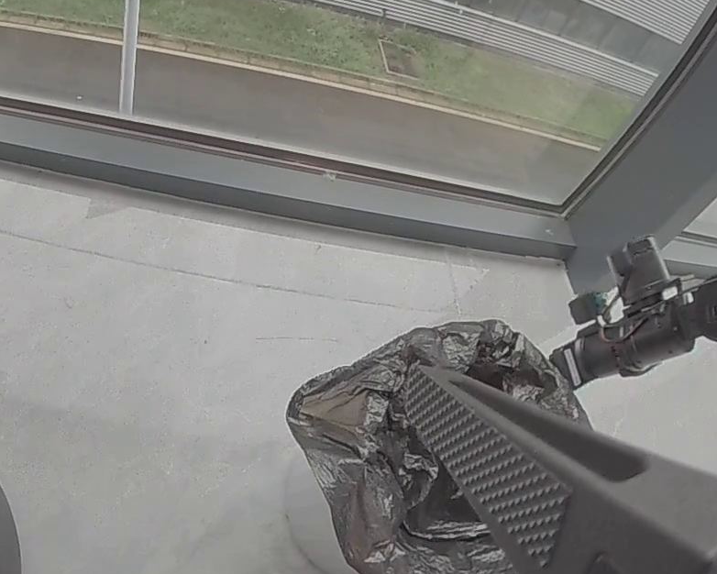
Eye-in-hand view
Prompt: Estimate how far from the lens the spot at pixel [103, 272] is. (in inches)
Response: 22.2 inches

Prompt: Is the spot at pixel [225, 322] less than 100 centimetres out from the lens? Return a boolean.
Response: true

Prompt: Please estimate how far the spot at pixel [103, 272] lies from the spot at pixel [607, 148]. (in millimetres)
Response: 837 millimetres

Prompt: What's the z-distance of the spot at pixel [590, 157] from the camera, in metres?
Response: 0.837 metres

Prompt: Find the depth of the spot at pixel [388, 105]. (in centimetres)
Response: 68.3 centimetres

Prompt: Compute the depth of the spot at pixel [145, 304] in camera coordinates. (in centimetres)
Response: 57.1 centimetres

